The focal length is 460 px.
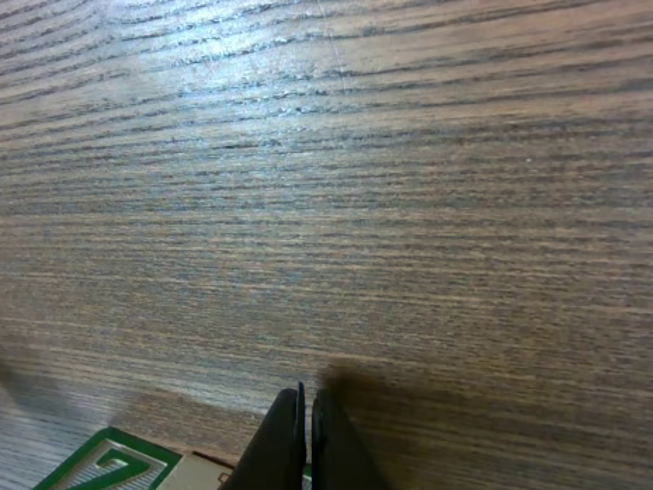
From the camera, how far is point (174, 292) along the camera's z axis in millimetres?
108

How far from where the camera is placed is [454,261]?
83 millimetres

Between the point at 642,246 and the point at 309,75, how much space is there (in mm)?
61

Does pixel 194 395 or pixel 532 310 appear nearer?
pixel 532 310

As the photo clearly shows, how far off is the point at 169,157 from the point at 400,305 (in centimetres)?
5.8

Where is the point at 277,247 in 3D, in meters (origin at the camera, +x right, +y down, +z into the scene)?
(-0.010, 0.001, 0.095)

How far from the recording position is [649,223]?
2.79 inches

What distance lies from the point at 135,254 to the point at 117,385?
0.044 metres

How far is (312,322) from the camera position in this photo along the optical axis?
0.320ft

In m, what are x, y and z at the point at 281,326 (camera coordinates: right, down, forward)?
(-0.010, 0.018, 0.101)

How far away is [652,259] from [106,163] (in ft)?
0.356

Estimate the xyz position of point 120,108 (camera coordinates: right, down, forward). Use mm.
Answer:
(-45, -30, 97)

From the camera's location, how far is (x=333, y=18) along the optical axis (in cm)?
7.7

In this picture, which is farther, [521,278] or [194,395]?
[194,395]

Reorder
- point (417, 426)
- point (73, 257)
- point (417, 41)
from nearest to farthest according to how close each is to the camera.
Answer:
1. point (417, 41)
2. point (417, 426)
3. point (73, 257)

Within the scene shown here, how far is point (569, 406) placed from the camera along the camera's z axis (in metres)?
0.084

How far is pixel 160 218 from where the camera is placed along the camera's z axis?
0.103 meters

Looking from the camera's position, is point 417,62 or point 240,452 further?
point 240,452

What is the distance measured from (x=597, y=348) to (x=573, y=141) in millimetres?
36

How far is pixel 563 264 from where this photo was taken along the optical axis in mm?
77

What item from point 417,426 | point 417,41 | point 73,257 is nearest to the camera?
point 417,41

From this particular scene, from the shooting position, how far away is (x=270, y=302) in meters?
0.100
